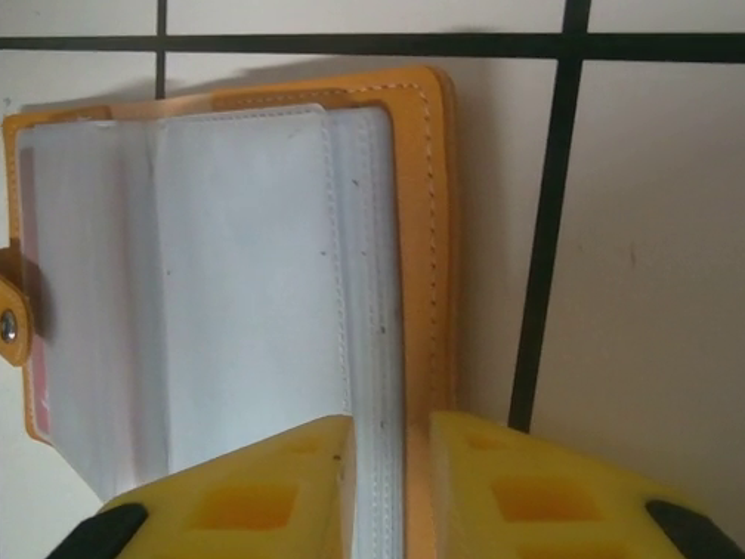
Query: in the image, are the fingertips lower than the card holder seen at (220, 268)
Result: Yes.
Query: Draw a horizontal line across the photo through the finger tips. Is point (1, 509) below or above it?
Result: Below.
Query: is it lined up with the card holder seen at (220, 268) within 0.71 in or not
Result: No.
